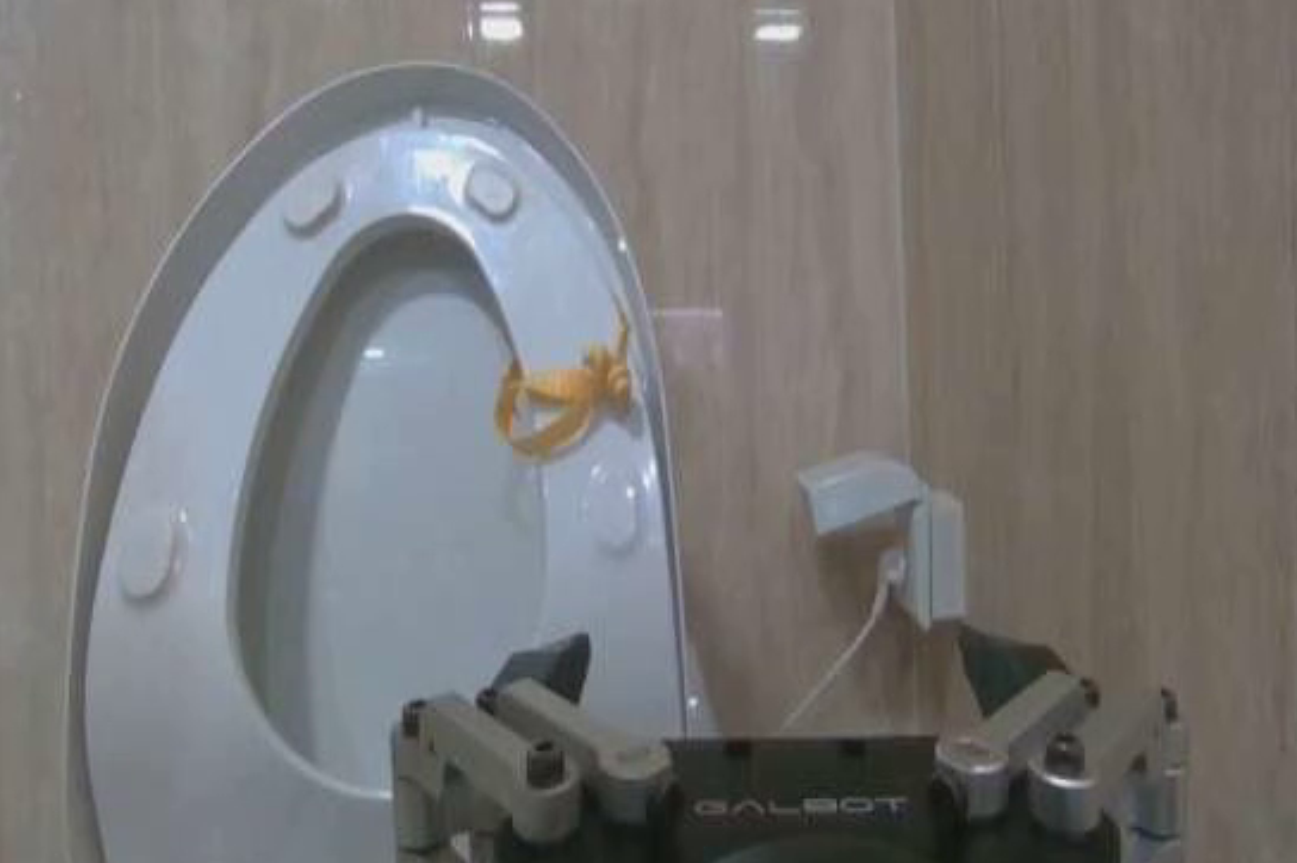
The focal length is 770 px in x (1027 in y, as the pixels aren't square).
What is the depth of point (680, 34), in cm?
88.1
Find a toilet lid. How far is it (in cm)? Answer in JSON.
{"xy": [320, 549], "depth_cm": 56.7}
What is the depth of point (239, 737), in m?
0.487
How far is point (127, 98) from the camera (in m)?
0.801
